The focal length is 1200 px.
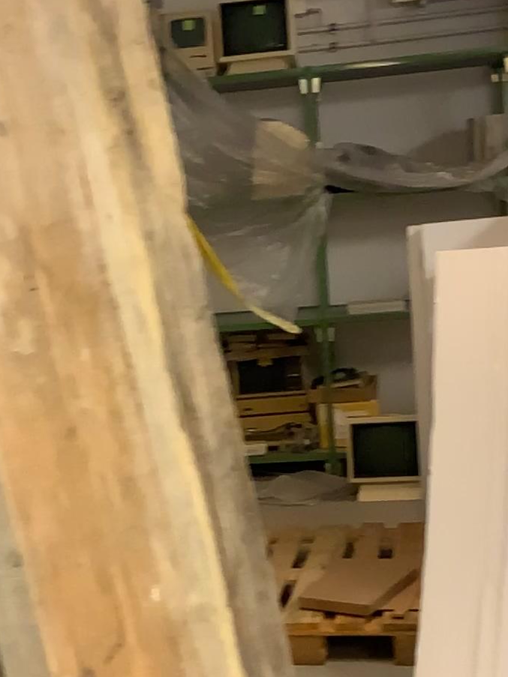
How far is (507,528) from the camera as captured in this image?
3.52 m

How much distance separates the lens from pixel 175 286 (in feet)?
4.43

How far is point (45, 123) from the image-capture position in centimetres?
114

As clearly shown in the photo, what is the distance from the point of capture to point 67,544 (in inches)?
41.3

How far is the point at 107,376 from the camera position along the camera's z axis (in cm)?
114

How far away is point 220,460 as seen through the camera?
1.42 metres

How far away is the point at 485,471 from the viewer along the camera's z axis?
3567 millimetres

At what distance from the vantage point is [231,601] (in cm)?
133
